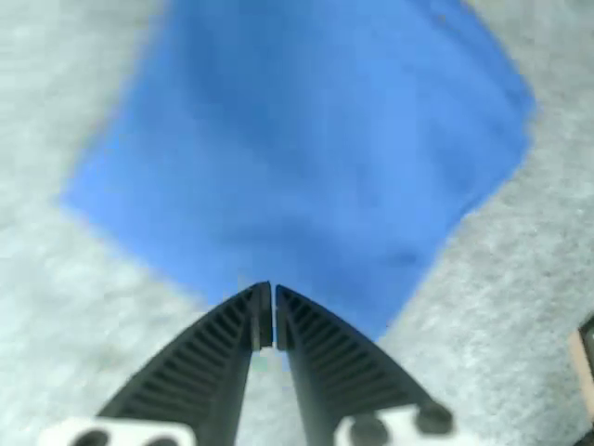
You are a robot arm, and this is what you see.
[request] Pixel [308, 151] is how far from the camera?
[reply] 197 millimetres.
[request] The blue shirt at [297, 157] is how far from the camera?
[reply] 198 millimetres.
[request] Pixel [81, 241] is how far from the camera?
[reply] 213 millimetres.
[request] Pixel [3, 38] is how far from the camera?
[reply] 185 millimetres.
